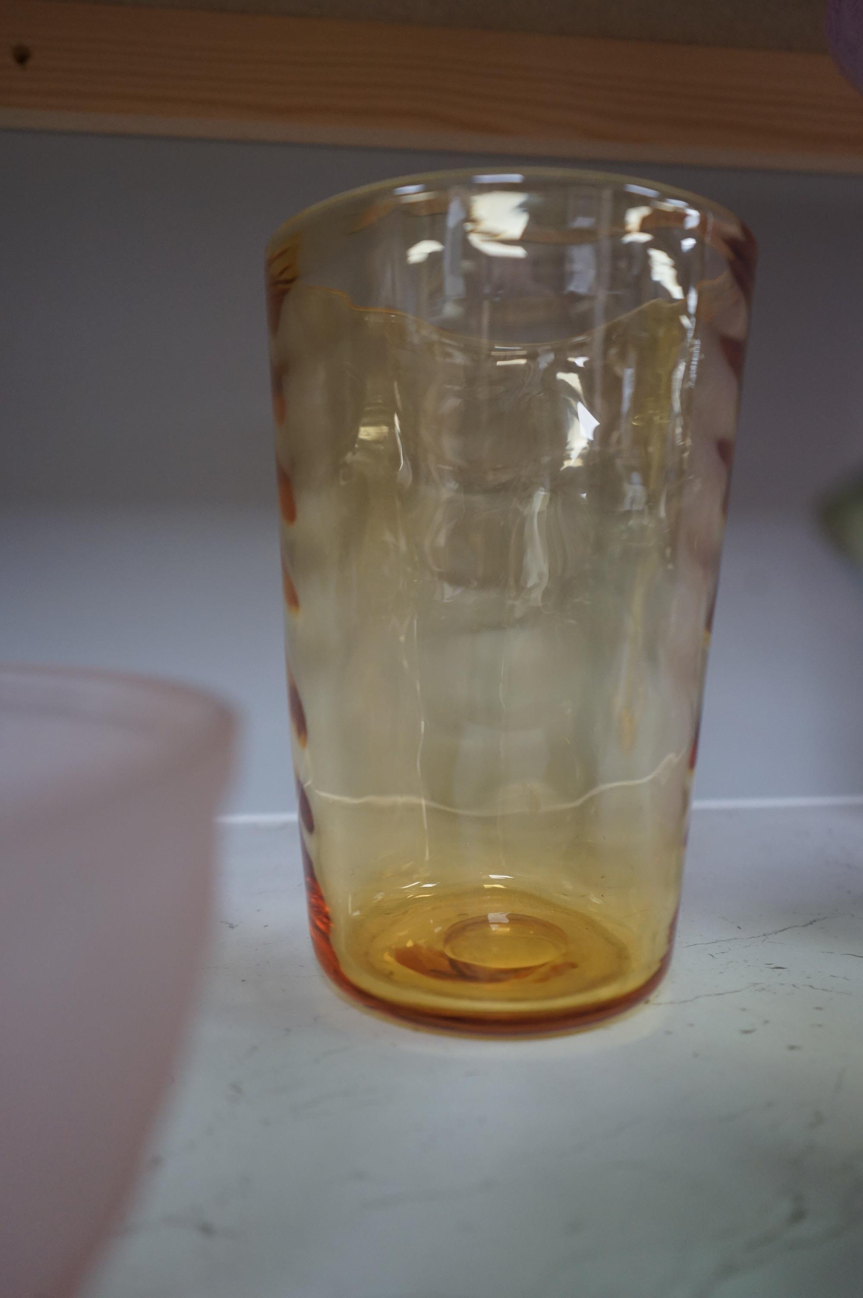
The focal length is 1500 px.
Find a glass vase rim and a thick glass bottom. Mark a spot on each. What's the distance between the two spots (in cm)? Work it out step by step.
Glass vase rim: pixel (496, 178), depth ~ 38.3 cm
Thick glass bottom: pixel (491, 963), depth ~ 40.2 cm
Offset in the image plane ~ 20.4 cm
Depth offset = 40.2 - 38.3 = 1.9 cm
Distance = sqrt(offset in the image plane**2 + depth offset**2) = sqrt(20.4**2 + 1.9**2) = 20.5 cm
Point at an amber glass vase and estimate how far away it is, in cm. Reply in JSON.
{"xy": [501, 578], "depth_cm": 44.5}
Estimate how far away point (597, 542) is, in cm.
43.0
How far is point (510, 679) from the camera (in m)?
0.459
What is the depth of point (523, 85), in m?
0.511
